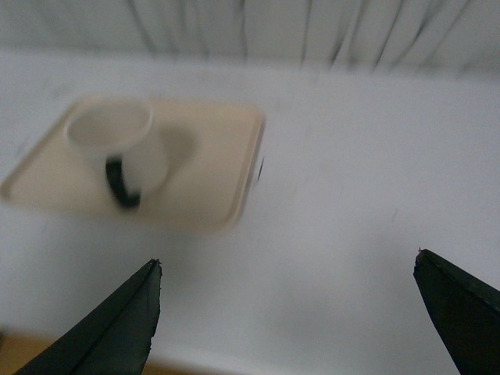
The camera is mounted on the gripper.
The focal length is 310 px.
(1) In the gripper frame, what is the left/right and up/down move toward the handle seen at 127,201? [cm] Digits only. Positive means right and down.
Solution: -14.1, 10.8
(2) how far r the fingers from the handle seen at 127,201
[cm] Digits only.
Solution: 27.5
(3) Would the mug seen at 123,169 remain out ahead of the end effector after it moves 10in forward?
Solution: no
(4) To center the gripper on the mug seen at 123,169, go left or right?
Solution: left
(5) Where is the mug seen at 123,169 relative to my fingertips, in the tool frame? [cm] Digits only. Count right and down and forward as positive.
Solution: -13.2, 6.4, 19.7
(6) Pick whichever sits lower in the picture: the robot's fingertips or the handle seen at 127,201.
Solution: the robot's fingertips
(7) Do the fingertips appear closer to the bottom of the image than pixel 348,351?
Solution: no
